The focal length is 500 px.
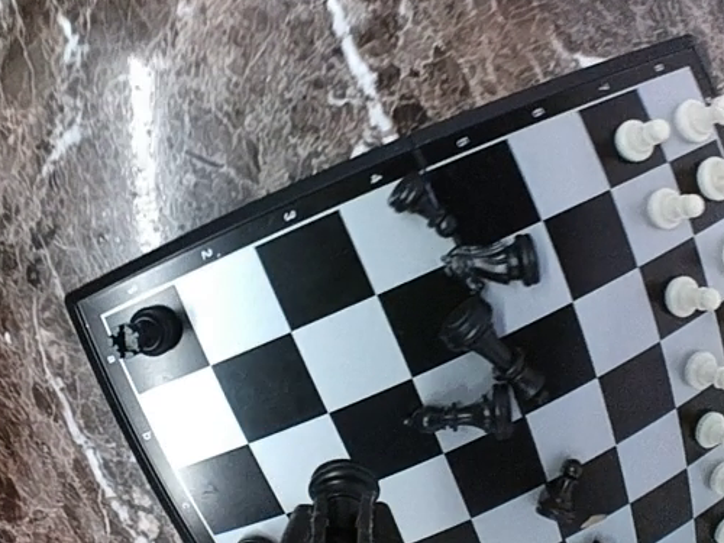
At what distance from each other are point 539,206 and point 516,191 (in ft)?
0.033

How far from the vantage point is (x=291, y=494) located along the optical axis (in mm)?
169

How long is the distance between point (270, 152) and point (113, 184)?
65 millimetres

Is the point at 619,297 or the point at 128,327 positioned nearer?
the point at 128,327

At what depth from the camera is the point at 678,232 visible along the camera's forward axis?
0.558 feet

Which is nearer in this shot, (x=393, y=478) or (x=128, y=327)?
(x=128, y=327)

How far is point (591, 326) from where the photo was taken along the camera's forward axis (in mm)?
170

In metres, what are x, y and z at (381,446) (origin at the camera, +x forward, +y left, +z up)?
(0.169, -0.007, -0.062)

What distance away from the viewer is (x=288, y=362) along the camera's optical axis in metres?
0.167

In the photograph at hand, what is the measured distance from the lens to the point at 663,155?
16.9 cm

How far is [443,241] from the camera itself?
168 mm

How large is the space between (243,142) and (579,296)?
13.7 centimetres

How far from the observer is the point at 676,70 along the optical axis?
0.167 metres

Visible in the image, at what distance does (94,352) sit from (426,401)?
0.403 ft

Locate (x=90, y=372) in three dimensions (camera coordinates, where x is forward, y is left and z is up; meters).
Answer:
(0.182, 0.112, -0.042)

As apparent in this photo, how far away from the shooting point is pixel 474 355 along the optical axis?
169 millimetres

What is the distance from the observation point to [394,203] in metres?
0.156

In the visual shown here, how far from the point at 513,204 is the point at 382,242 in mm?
48

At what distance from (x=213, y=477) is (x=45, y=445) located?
88 mm

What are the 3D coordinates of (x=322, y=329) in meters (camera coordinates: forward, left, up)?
(0.167, 0.013, -0.020)

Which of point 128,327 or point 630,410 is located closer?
point 128,327
